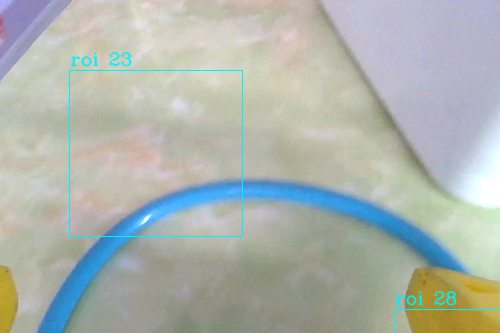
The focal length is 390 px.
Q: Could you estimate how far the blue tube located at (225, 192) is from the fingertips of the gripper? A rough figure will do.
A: 86 millimeters
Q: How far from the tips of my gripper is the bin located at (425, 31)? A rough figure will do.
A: 121 millimeters
